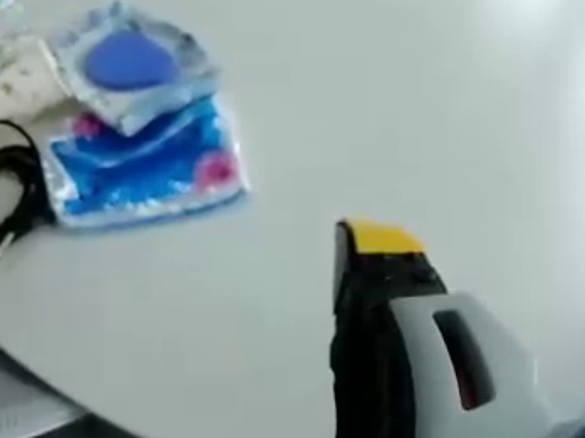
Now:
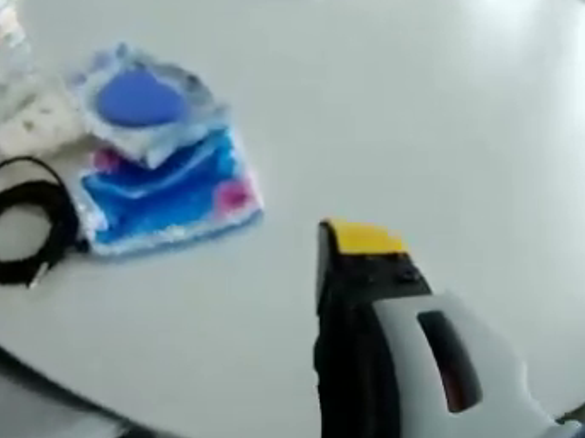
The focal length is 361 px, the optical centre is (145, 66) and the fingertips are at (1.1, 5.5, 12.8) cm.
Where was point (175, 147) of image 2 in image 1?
[156, 113]
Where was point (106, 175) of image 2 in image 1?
[84, 142]
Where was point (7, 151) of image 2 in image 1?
out of view
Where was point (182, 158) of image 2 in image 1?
[163, 125]
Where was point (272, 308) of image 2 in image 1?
[251, 295]
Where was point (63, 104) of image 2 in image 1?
[43, 66]
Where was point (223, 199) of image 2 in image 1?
[206, 172]
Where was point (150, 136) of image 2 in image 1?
[130, 101]
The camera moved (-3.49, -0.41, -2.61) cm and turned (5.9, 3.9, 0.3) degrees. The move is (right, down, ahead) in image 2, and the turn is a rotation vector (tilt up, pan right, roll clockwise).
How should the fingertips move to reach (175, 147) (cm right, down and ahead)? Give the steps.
In image 1: (156, 113)
Lens distortion: small
Without the rotation = (156, 113) rotated by (-5.9, -3.9, -0.3) degrees = (132, 151)
Shift in x = 132 - 175 = -43 px
Pixels from centre = 132 - 145 = -13 px
Depth = (focal length · move right - pixels from centre · move ahead) / shift = (361 · (-3.49) - (-13) · (-2.61)) / (-43) = (-1259.89 - 33.93) / (-43) = -1293.82 / (-43) = 30.1 cm
Right of the camera ≈ 2.5 cm
Down from the camera ≈ 6.9 cm
From the fingertips = (right, down, depth) - fingertips = (2.5, 6.9, 30.1) - (1.1, 5.5, 12.8) = (1.4, 1.4, 17.3) cm
Between the fingers? no
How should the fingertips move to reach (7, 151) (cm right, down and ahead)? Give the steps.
In image 1: out of view, so can't triangulate
Estimated depth ≈ 31.4 cm
Right of the camera ≈ -13.0 cm
Down from the camera ≈ 8.1 cm
From the fingertips = (right, down, depth) - fingertips = (-13.0, 8.1, 31.4) - (1.1, 5.5, 12.8) = (-14.1, 2.6, 18.6) cm
Between the fingers? no
